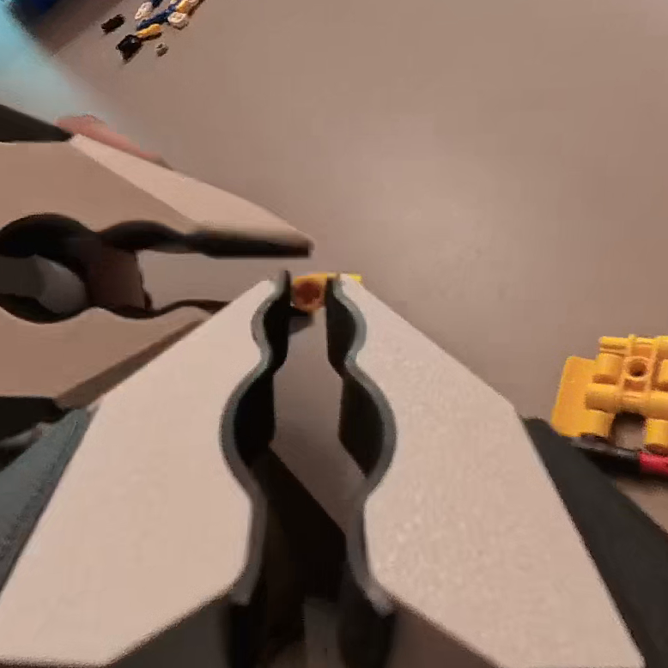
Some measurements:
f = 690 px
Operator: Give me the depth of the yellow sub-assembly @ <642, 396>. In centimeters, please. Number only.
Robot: 18.0
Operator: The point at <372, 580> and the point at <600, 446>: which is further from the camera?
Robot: point at <600, 446>
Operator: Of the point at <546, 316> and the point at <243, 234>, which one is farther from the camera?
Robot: point at <546, 316>
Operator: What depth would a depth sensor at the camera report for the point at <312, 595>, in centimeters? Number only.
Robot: 21.4
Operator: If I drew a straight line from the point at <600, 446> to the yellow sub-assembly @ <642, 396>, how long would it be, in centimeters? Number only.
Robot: 1.7
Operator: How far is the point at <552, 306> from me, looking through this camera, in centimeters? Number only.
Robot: 21.6
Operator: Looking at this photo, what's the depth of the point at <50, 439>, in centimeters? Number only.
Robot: 8.8
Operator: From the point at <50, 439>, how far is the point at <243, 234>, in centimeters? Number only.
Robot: 7.8
